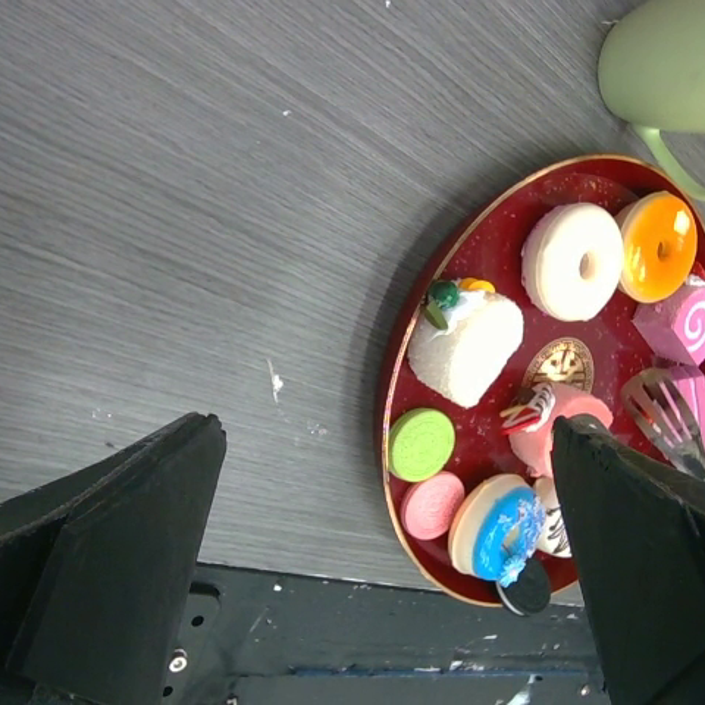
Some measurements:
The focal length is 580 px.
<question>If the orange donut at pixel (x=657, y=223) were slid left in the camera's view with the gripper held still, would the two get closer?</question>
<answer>Yes</answer>
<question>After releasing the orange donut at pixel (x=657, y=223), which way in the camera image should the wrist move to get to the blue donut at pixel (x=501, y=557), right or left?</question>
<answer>Left</answer>
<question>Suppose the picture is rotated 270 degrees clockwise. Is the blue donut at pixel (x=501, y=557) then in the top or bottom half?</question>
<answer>Top</answer>
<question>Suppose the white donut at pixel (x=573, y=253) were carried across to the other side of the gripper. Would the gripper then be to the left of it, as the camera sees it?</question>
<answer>No</answer>
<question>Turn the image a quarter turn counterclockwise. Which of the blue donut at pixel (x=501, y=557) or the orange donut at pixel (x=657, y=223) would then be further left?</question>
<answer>The orange donut</answer>
